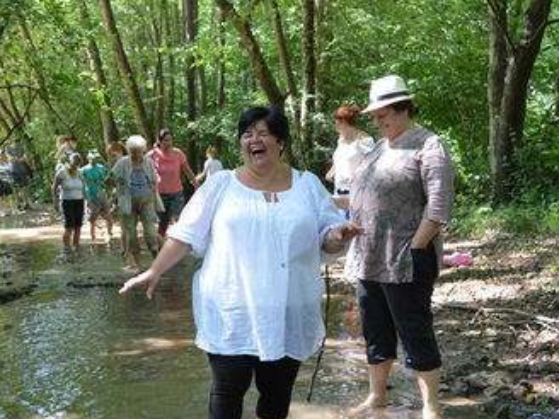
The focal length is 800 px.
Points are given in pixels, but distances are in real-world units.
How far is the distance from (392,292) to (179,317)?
4.33 meters

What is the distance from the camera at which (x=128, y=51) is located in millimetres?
36065

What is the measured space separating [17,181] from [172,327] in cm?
1692

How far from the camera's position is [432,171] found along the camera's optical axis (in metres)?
4.95

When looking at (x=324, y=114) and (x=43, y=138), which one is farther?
(x=43, y=138)

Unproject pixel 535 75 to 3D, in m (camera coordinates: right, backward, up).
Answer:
(6.45, -21.71, 3.36)

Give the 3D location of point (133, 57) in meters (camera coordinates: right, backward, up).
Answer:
(-6.20, -33.94, 6.46)

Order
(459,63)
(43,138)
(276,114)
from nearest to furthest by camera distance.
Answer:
(276,114), (459,63), (43,138)

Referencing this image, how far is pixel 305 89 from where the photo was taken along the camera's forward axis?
67.6 ft

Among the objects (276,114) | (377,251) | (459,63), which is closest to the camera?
(276,114)

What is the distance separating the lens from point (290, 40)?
29.3 meters

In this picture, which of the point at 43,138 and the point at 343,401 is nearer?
the point at 343,401

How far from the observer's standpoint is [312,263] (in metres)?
4.16

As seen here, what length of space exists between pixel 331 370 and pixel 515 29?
1523cm

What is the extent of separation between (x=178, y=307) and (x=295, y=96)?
13186mm

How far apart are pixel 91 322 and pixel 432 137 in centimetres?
499

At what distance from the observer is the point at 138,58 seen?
33.4m

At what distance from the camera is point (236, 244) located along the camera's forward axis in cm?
402

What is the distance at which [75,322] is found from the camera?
8.70 meters

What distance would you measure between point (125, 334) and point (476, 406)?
12.5ft

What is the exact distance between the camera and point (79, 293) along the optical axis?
10634 mm

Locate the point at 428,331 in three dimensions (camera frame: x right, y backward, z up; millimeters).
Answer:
(930, -5144, -773)

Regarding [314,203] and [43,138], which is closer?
[314,203]
